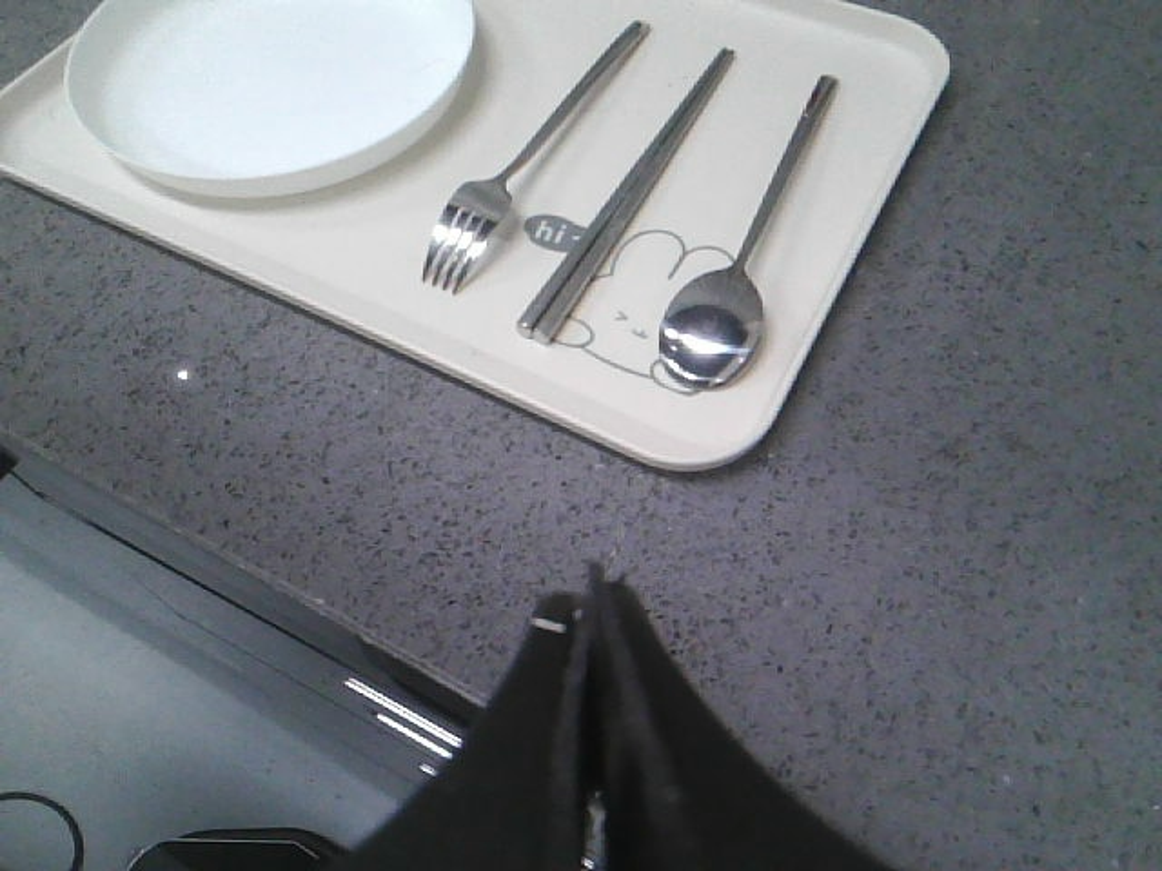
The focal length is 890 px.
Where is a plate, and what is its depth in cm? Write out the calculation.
Pixel: (224, 98)
Edge pixels: (68, 97), (451, 97)
Apparent size = 451 - 68 = 383 px
Actual size ≈ 17.1 cm
Depth = focal length * actual size / apparent size = 890 * 17.1 / 383 = 39.7 cm
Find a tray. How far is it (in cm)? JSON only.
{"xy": [336, 249], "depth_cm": 36.5}
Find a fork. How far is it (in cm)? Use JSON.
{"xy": [478, 207], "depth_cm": 35.6}
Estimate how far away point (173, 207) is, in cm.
38.0
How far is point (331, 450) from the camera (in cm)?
31.6
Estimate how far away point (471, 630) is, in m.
0.280
